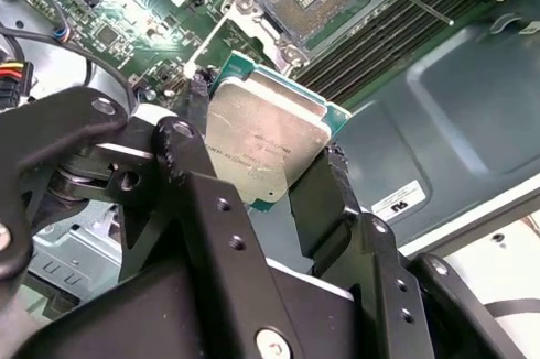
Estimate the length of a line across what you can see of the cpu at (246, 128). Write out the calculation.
True size: about 4.1 cm
Endpoints: (209, 107), (310, 165)
Apparent size = sqrt((310 - 209)^2 + (165 - 107)^2) = 116 px
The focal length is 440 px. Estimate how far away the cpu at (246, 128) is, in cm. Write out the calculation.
Depth = focal length * true size / apparent size = 440 * 4.1 / 116 = 15.6 cm
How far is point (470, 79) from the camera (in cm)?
27.0
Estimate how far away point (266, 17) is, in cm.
29.1
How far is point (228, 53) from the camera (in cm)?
31.1
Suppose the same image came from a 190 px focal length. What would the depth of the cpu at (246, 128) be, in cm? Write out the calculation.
Depth = focal length * true size / apparent size = 190 * 4.1 / 116 = 6.7 cm
